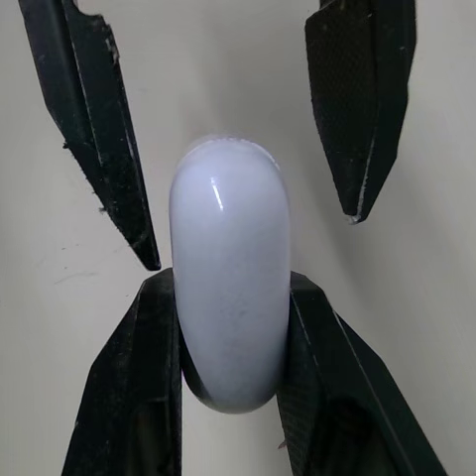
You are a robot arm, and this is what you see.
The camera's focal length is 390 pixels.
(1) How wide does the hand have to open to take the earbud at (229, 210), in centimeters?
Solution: From the image, the width of the earbud at (229, 210) is estimated at 2.0 centimeters.
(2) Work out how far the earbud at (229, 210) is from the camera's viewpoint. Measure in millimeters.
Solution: The z-distance from the camera to the earbud at (229, 210) is 61 millimeters.
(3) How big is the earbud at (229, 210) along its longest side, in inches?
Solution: From one end to the other, the earbud at (229, 210) is roughly 2.0 inches.
